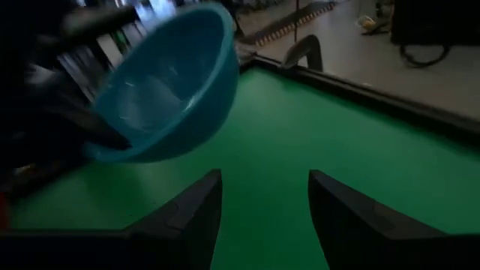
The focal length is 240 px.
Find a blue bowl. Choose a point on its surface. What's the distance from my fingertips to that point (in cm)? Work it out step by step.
Where the fingertips would meet: pixel (266, 177), depth ≈ 10.9 cm
Blue bowl: pixel (163, 101), depth ≈ 24.9 cm
Ahead = object depth - fingertip depth = 24.9 - 10.9 = 14.0 cm
Right of the fingertips ≈ -9.1 cm
Down from the fingertips ≈ -5.4 cm
Distance = √(ahead² + right² + down²) = √(14.0² + (-9.1)² + (-5.4)²) = 17.5 cm
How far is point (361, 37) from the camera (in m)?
2.231
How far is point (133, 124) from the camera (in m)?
0.233
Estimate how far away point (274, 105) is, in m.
0.387
